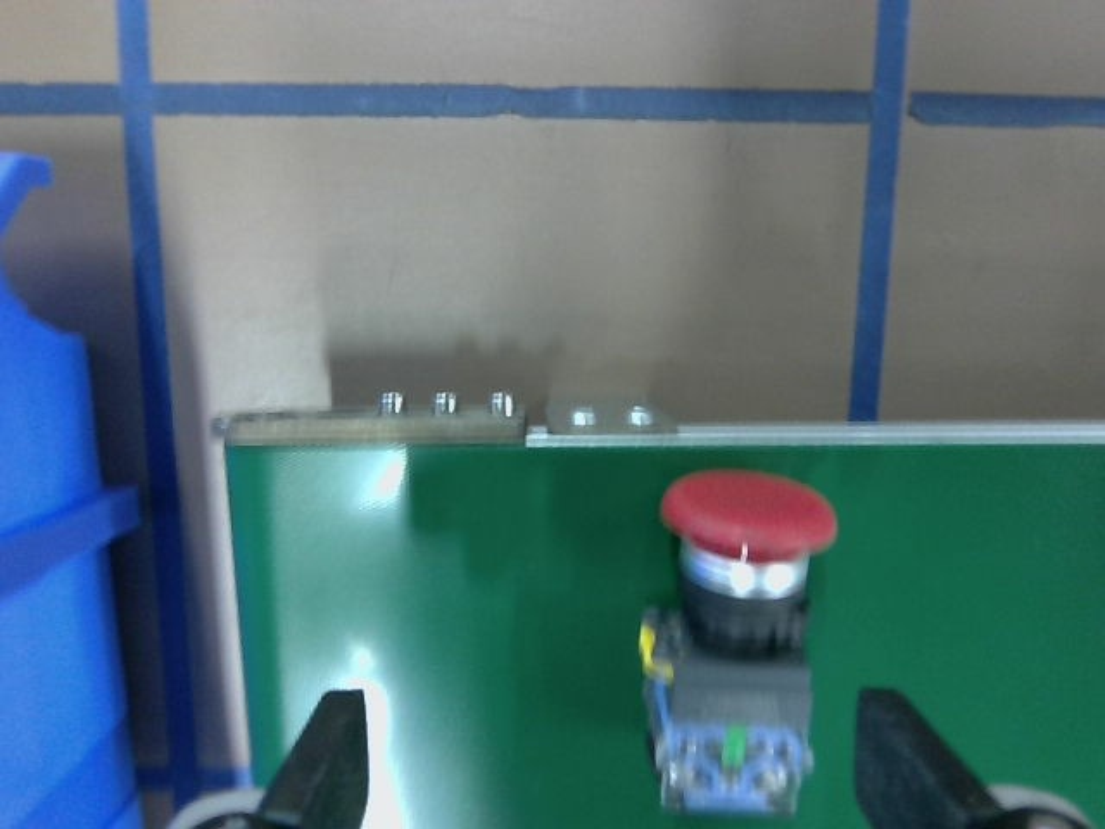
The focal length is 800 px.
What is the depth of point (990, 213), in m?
0.261
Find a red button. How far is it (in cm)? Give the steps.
Position in the image: (734, 513)
Edges: (661, 508), (837, 524)
Size in the image = sqrt((837 - 661)**2 + (524 - 508)**2) = 177 px
Real size ~ 4.4 cm
Depth = focal length * real size / size in the image = 800 * 4.4 / 177 = 19.9 cm
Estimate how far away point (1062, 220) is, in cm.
26.1
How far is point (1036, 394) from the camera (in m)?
0.271
